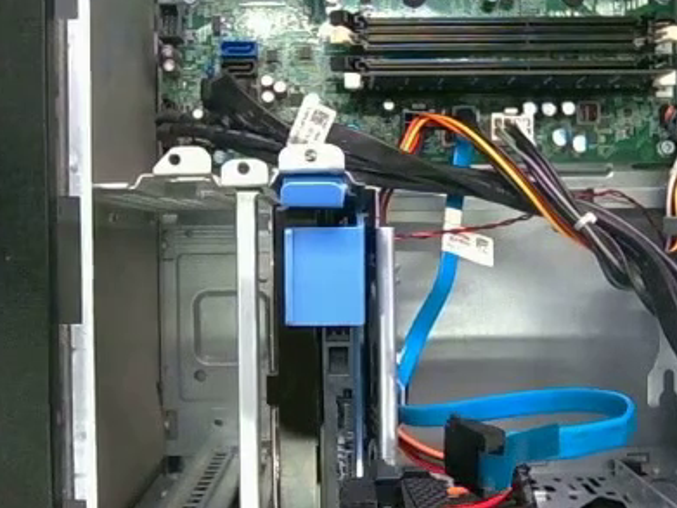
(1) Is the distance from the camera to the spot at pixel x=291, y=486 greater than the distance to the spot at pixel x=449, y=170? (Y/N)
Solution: N
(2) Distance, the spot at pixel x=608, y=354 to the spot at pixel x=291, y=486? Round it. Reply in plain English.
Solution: From the spot at pixel x=608, y=354 to the spot at pixel x=291, y=486 it is 21 cm.
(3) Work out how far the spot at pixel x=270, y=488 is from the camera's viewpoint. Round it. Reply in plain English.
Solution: Seen from the camera, the spot at pixel x=270, y=488 lies at a depth of 19 cm.
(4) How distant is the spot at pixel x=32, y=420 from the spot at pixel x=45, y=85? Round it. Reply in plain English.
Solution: Measured in 3D, the distance from the spot at pixel x=45, y=85 to the spot at pixel x=32, y=420 is 8 cm.
